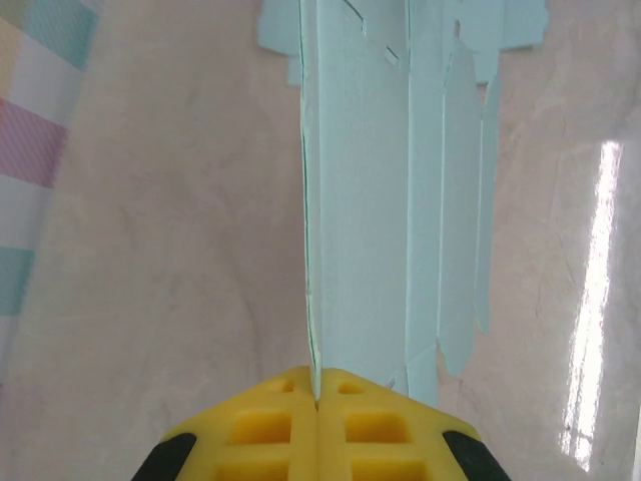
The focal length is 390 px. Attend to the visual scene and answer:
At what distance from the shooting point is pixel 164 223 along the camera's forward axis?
0.484 meters

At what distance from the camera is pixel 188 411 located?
1.459 feet

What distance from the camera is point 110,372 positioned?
47.5 cm

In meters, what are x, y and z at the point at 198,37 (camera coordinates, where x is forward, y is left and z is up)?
(0.510, 0.152, 0.267)

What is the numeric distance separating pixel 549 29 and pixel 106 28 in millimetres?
563

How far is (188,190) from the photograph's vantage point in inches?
19.01

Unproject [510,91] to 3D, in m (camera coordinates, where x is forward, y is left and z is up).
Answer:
(0.409, -0.205, 0.157)

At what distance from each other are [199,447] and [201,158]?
0.462 meters

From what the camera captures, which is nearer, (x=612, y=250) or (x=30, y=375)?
(x=612, y=250)

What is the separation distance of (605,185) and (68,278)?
62.4cm

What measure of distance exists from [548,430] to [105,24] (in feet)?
2.388

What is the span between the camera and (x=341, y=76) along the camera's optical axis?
0.119m

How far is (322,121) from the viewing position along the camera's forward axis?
11.1 centimetres

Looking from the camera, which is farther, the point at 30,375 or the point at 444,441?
the point at 30,375

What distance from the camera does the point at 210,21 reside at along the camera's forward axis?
0.509 m

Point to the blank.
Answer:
(371, 200)

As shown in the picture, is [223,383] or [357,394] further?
[223,383]

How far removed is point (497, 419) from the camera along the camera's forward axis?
1.219ft
